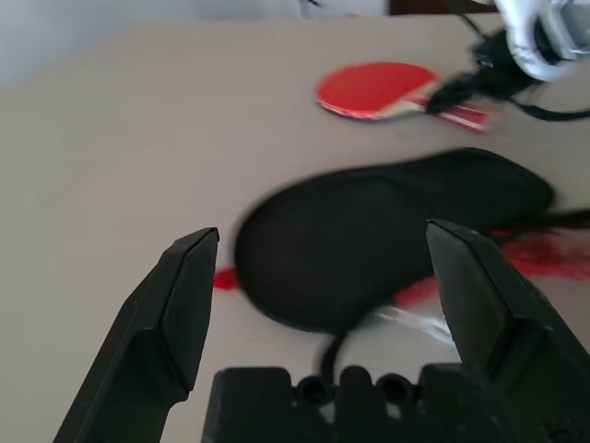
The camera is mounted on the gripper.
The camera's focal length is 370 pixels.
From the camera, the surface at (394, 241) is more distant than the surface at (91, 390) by 23.9 centimetres.
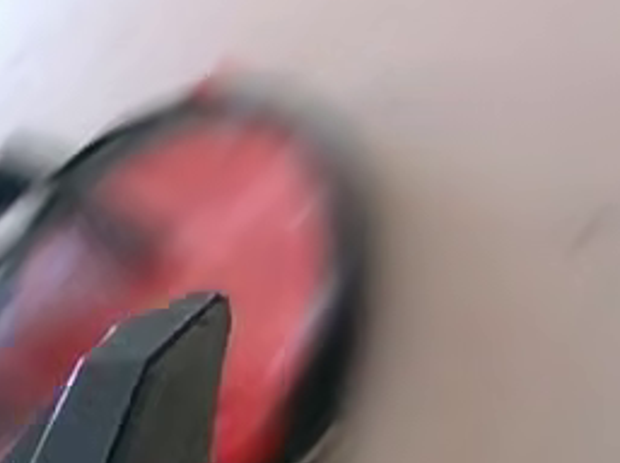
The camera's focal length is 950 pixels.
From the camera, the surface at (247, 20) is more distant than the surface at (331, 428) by 15.6 centimetres.
